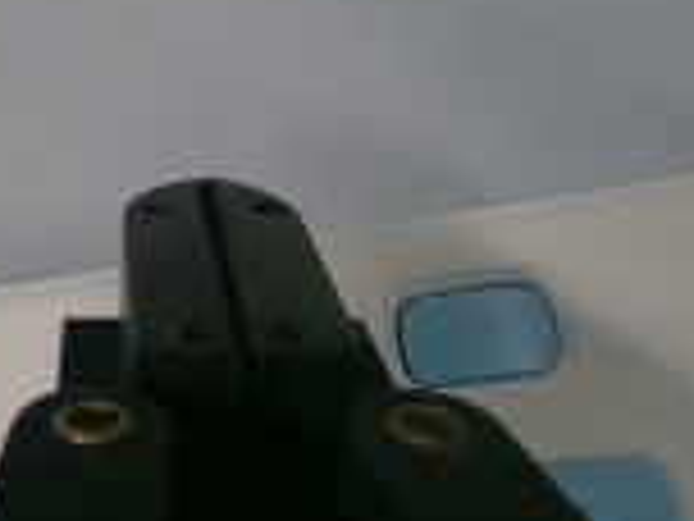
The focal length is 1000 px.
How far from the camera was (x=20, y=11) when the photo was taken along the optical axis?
6.91 inches

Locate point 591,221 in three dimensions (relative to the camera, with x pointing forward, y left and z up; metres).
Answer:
(0.131, -0.028, 0.005)

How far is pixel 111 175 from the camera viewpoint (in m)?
0.166

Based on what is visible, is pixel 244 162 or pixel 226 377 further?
pixel 244 162

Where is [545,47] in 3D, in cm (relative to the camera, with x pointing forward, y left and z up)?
(16.6, -3.0, 3.4)

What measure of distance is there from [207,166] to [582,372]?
68mm

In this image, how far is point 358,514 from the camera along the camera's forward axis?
0.230 ft

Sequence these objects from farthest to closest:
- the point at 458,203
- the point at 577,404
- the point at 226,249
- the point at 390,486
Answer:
the point at 458,203 → the point at 577,404 → the point at 226,249 → the point at 390,486

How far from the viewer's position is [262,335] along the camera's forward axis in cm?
7.8

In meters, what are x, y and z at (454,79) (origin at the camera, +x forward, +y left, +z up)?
(0.165, -0.016, 0.029)

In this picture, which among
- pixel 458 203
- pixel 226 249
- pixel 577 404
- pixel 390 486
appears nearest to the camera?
pixel 390 486

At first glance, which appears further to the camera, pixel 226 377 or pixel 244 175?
pixel 244 175

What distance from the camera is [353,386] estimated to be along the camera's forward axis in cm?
7.9

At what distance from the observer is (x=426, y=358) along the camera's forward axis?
0.128m

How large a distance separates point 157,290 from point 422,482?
2.8 cm

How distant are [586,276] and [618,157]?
3.7 centimetres

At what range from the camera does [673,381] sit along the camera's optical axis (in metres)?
0.126

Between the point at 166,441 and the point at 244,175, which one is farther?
the point at 244,175

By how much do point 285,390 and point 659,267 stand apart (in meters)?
0.067

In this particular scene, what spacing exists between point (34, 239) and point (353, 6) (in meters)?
0.067

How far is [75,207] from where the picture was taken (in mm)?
165

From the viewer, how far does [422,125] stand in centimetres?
16.4

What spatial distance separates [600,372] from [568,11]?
0.217 feet
